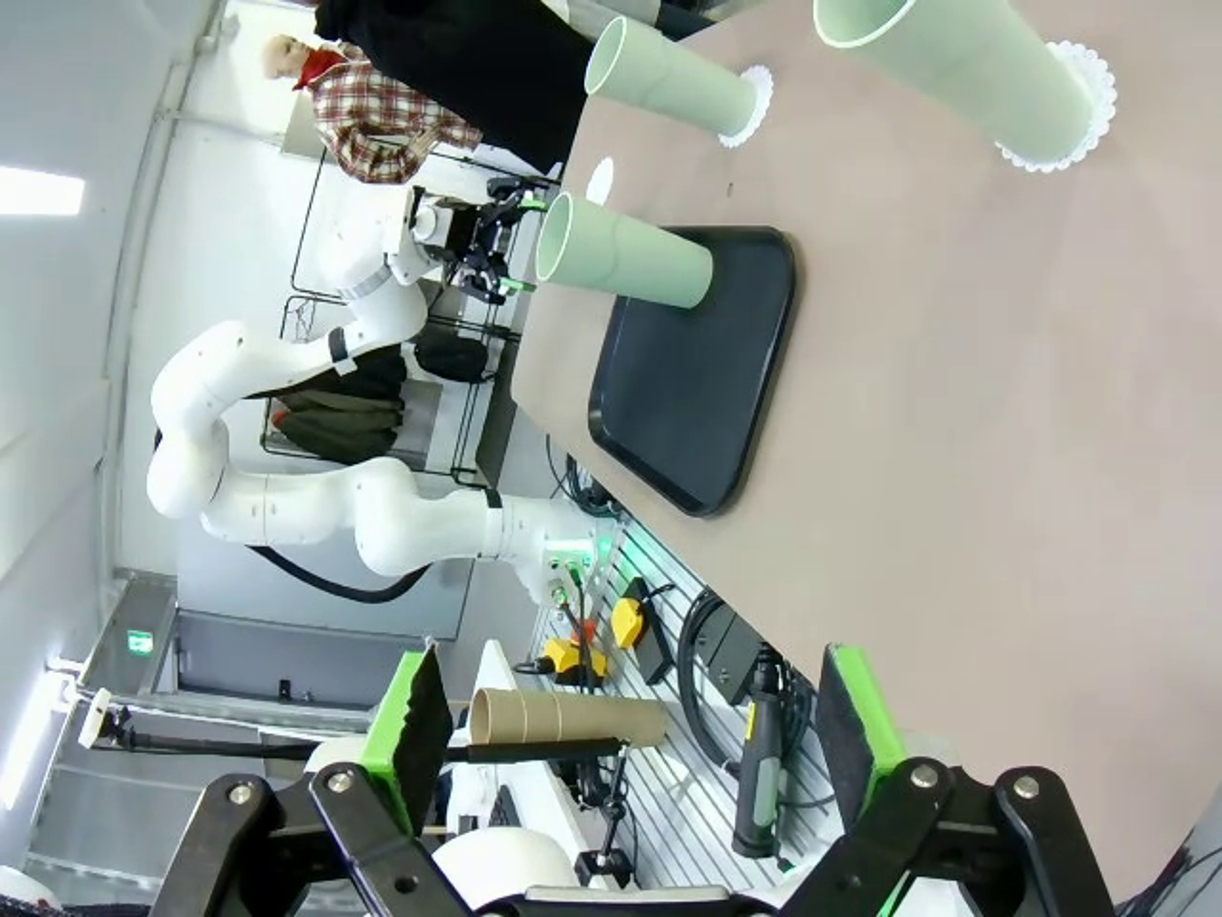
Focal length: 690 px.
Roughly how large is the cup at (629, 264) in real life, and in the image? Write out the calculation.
Actual size ~ 17.1 cm
Edge pixels: (542, 231), (704, 293)
Size in pixels = sqrt((704 - 542)**2 + (293 - 231)**2) = 173 px
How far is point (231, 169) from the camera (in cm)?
346.5
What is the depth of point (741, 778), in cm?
65.9
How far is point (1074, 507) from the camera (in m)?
0.302
